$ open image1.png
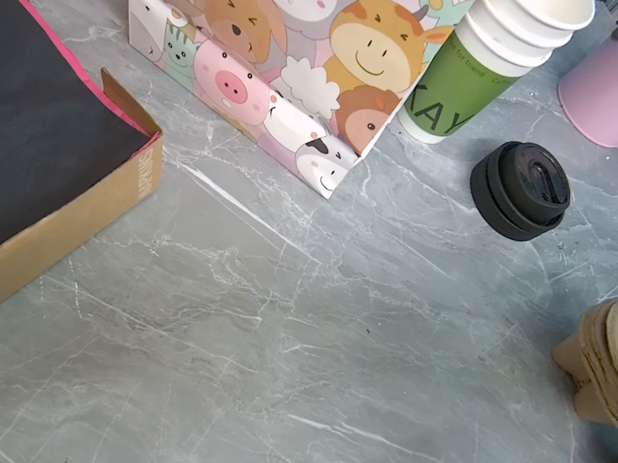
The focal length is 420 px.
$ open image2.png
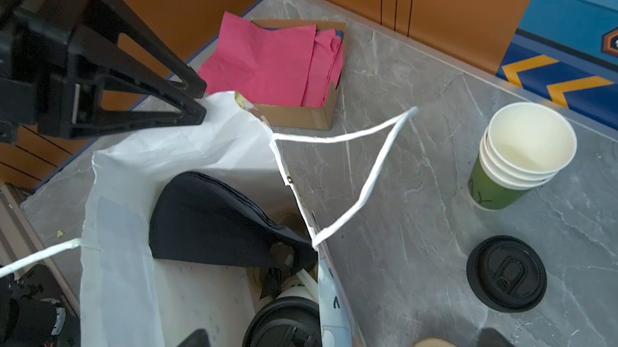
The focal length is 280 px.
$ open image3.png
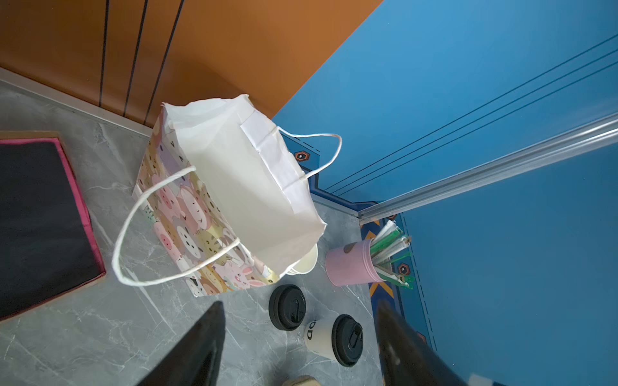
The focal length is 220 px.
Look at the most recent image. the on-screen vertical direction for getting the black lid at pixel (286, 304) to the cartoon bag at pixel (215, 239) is up
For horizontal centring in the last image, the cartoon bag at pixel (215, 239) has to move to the right.
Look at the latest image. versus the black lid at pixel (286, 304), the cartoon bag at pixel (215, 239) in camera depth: closer
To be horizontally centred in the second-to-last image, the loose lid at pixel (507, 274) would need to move left.
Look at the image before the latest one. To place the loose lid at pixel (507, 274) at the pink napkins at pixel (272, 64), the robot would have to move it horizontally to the left in the image.
